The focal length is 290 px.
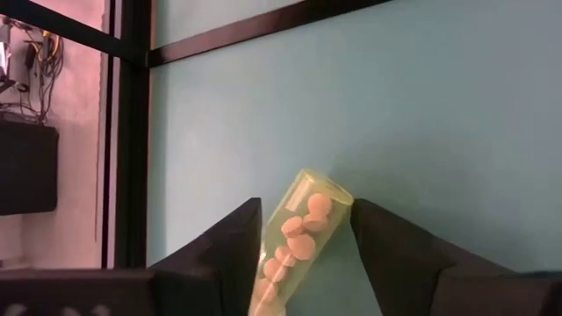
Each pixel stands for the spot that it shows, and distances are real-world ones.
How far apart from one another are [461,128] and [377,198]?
3.9 cm

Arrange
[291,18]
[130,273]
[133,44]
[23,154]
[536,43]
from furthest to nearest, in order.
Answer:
1. [23,154]
2. [133,44]
3. [291,18]
4. [536,43]
5. [130,273]

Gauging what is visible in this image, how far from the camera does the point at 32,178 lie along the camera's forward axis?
192.4 centimetres

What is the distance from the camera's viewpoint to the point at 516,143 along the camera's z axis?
0.09 metres

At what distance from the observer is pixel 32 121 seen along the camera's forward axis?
199.1cm

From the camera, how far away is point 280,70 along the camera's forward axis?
0.444 feet

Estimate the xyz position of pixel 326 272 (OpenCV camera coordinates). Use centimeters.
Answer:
(1.9, 4.9, 12.3)

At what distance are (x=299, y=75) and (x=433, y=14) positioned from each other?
57 millimetres

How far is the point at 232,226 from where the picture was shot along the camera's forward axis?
7.9cm

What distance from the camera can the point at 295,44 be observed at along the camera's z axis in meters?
0.13

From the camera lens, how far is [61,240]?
2009mm

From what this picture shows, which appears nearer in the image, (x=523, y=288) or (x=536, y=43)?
(x=523, y=288)

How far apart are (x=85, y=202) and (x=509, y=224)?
7.400 feet

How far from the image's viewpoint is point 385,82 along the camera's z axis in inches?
4.40

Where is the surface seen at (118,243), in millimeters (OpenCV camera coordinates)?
(-101, 51, 173)

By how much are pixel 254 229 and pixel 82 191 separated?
223.9 cm

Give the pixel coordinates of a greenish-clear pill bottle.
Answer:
[294, 237]
